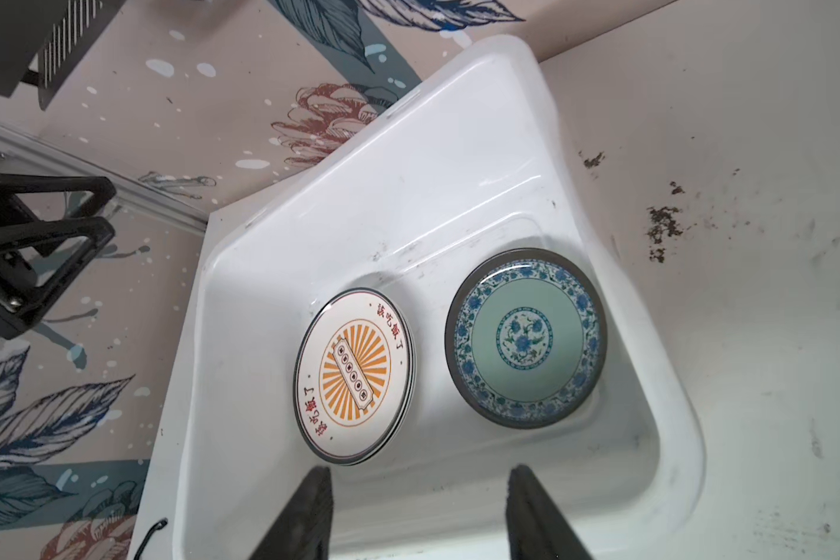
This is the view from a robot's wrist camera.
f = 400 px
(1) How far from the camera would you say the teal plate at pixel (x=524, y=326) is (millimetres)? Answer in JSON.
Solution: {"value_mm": 368}
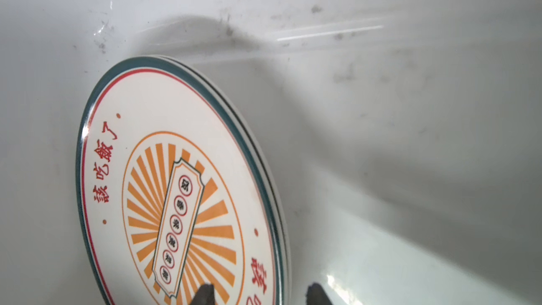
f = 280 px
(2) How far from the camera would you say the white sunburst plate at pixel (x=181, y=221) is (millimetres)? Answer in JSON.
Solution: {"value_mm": 156}
